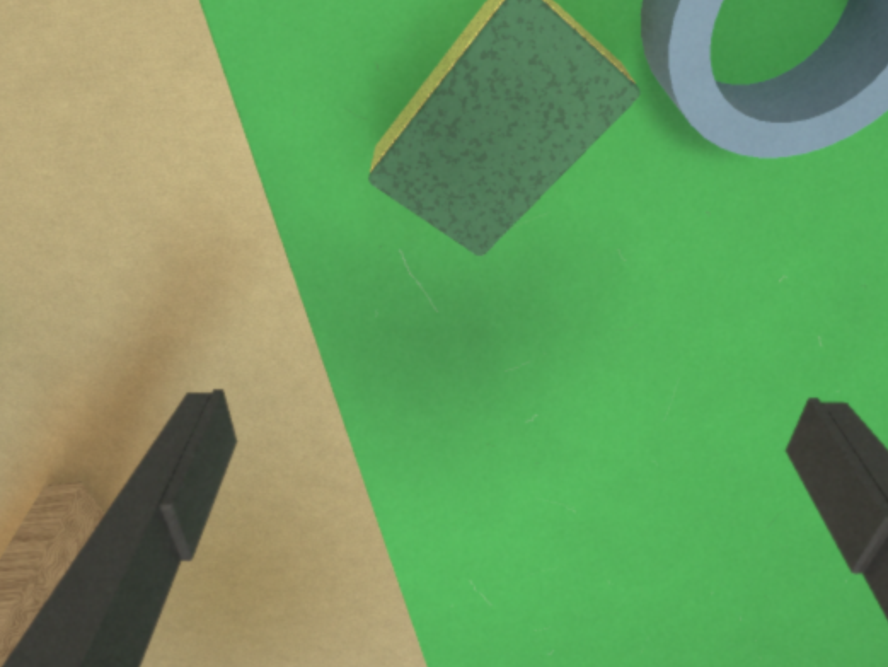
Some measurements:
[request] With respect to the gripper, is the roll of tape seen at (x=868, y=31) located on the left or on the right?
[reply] Right, that's it.
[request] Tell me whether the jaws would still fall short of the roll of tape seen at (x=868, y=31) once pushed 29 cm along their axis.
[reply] no
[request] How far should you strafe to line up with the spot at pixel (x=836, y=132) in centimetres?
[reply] Roughly 15.1 cm right for the spot at pixel (x=836, y=132).
